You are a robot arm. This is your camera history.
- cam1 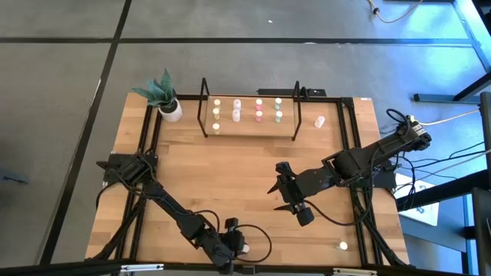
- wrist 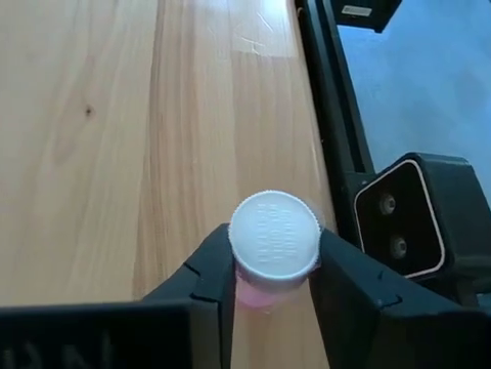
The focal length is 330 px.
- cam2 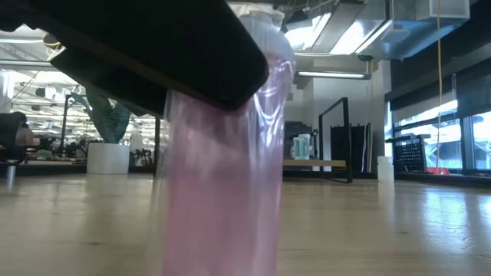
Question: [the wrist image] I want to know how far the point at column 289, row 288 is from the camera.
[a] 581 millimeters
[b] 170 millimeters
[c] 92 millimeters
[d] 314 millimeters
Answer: [c]

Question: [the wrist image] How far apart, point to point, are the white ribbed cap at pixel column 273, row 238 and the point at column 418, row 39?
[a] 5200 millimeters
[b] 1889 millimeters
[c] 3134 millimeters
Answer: [b]

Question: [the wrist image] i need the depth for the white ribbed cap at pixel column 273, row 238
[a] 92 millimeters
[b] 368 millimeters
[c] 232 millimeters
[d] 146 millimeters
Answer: [a]

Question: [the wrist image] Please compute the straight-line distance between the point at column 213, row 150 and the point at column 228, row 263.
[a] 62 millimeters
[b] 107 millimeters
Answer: [b]

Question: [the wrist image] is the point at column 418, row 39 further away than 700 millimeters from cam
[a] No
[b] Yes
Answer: [b]

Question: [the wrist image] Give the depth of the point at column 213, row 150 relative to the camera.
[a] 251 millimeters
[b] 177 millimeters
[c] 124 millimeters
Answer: [b]

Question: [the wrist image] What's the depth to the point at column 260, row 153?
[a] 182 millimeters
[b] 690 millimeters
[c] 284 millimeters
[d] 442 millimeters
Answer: [a]

